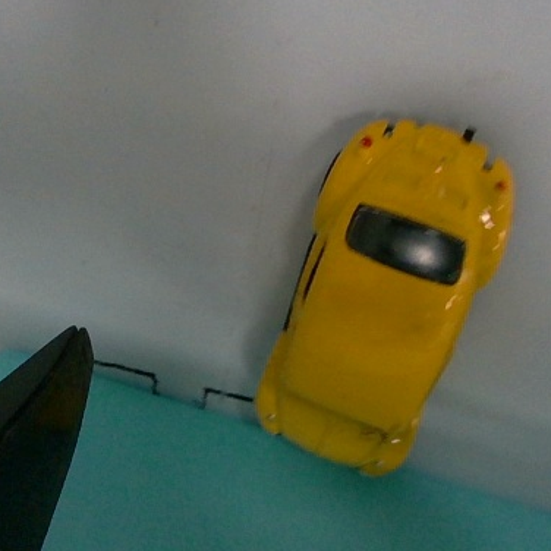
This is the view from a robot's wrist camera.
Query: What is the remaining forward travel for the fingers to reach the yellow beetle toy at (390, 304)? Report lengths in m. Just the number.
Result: 0.019
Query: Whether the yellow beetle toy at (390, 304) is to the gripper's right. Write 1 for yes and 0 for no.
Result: 1
